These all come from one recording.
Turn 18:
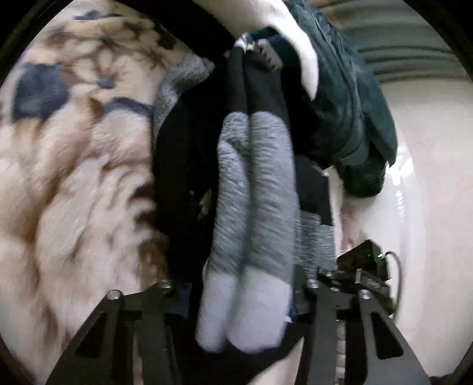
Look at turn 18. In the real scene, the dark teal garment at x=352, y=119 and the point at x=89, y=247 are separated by 516 mm, point to point.
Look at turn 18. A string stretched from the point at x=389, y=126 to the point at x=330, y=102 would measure 303 mm.
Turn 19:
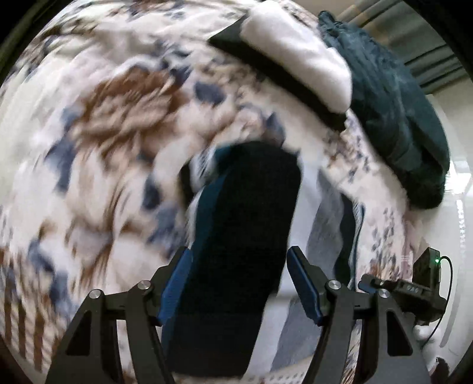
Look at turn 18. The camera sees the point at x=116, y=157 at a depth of 85 mm.
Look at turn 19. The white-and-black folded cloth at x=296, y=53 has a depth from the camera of 227 mm.
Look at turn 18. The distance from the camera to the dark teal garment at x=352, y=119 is 366 mm.
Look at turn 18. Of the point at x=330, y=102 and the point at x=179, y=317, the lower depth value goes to the point at x=179, y=317.
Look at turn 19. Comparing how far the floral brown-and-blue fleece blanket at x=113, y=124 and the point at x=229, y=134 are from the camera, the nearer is the floral brown-and-blue fleece blanket at x=113, y=124.
